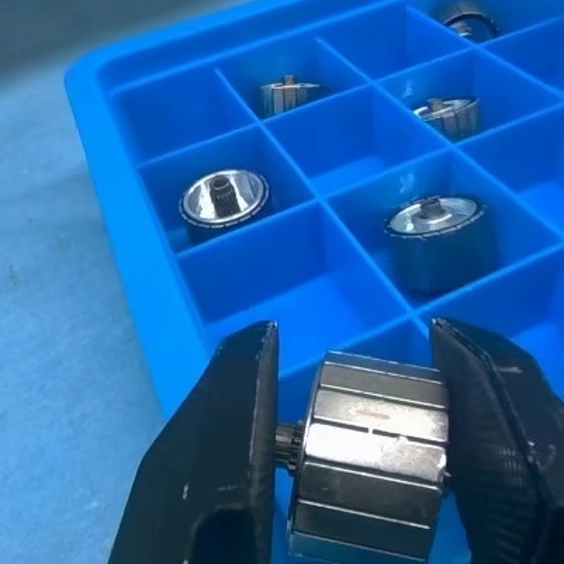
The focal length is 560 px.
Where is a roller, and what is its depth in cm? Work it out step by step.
Location: (369, 457)
Endpoints: (340, 563), (380, 359)
Size in the image = √((380 − 340)² + (563 − 359)²) = 208 px
Actual size ≈ 3.3 cm
Distance = focal length × actual size ÷ size in the image = 560 × 3.3 ÷ 208 = 8.9 cm
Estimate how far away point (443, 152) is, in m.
0.193
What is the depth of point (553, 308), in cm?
17.0
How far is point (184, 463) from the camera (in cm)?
6.5
